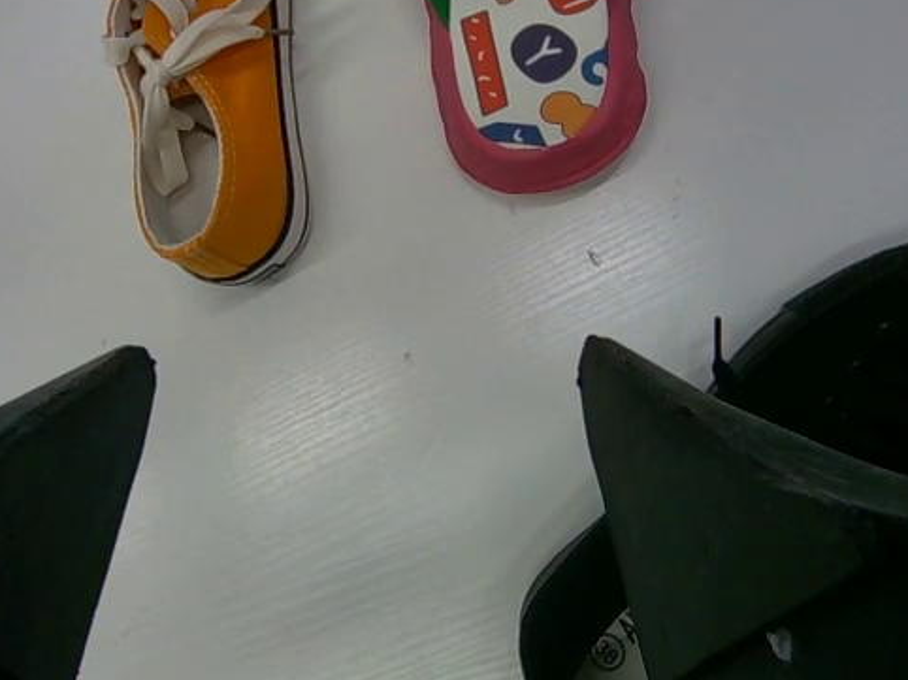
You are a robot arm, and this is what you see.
Along the camera's left-right direction, which way would the black strap shoe at (856, 353) have to move to get farther from the orange sneaker at (204, 89): right or left?
right
Imagine a barrier running down the right edge of the frame. Which would be nearer to it sideways, the black strap shoe at (856, 353) or the orange sneaker at (204, 89)?
the black strap shoe
